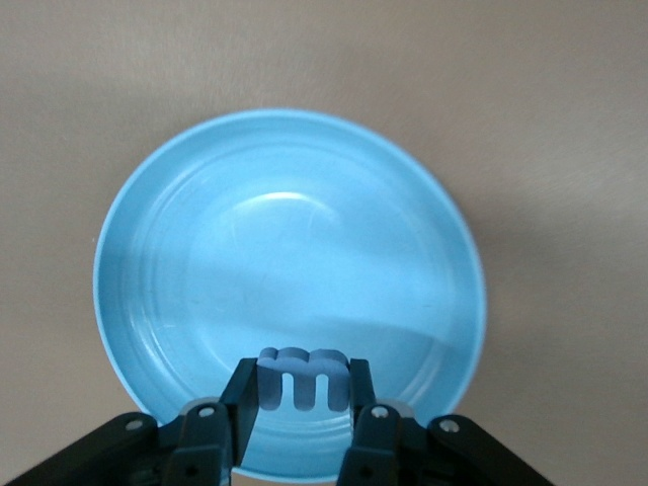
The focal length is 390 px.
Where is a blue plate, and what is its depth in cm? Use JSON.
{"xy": [277, 228], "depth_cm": 20.9}
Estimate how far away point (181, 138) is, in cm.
18.1
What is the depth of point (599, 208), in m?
0.196
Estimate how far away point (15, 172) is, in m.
0.221
